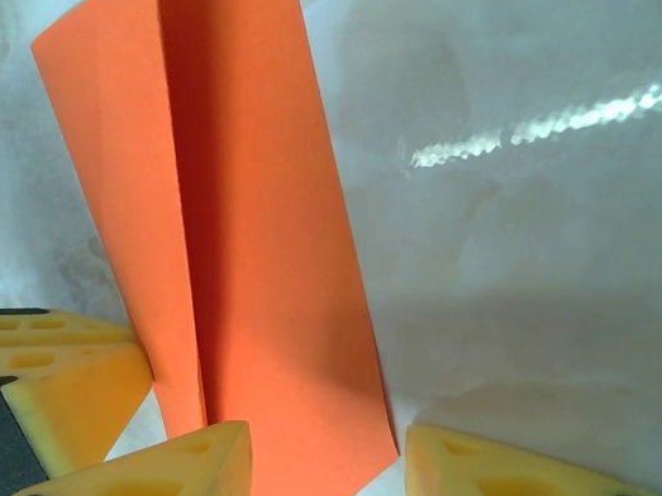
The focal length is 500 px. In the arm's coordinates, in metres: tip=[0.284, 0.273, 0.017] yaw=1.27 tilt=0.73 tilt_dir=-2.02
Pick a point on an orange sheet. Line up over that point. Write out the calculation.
Orange sheet: pixel (233, 155)
Spot straight below the gripper: (357, 423)
Offset right in the picture: about -0.029 m
Offset up in the picture: about 0.051 m
Picture right, in the arm's axes = (cos(yaw), sin(yaw)) = (cos(1.27), sin(1.27)) = (0.296, 0.955)
Picture up, in the arm's axes = (-sin(yaw), cos(yaw)) = (-0.955, 0.296)
Move = offset right * picture right + offset up * picture up = -0.029 * (0.296, 0.955) + 0.051 * (-0.955, 0.296) = (-0.057, -0.013) m
Target = tip + move = (0.284, 0.273) + (-0.057, -0.013) = (0.227, 0.260) m
Distance to move = sqrt((-0.057)^2 + (-0.013)^2) = 0.058 m
Lined up before the move (within 0.02 m)? 0.058 >= 0.02, so no
